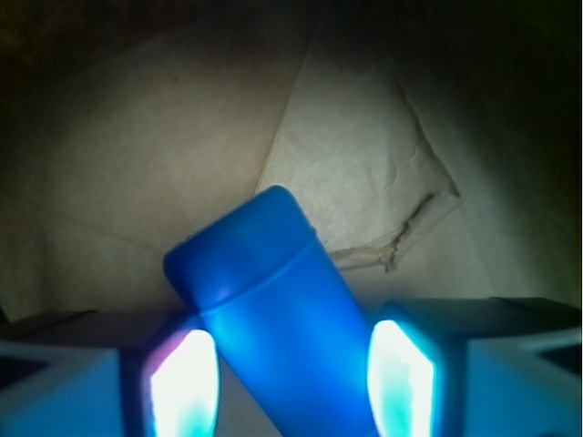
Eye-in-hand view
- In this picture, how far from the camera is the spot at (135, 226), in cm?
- 10.6 centimeters
